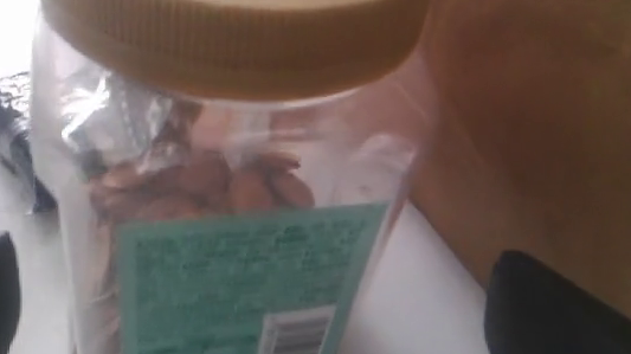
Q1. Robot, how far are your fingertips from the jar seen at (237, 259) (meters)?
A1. Approximately 0.013 metres

